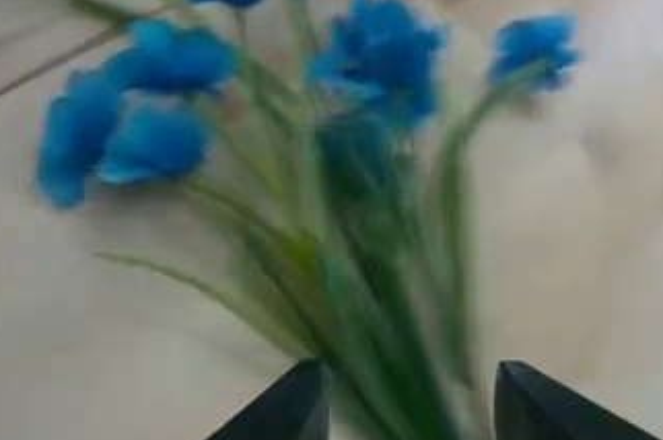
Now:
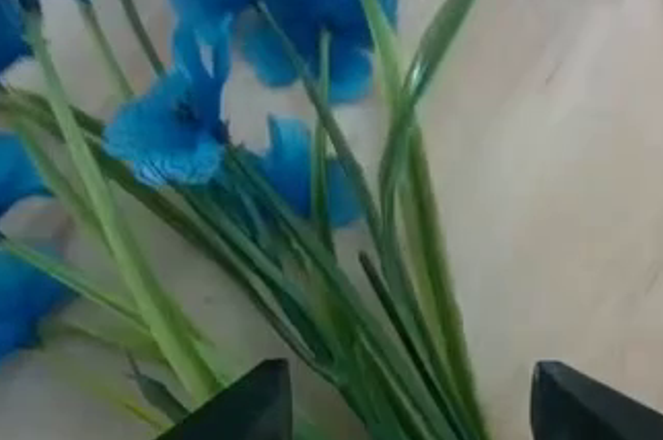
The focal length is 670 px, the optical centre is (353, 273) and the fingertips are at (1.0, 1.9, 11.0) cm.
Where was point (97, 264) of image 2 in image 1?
[247, 141]
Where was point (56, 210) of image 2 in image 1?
[234, 98]
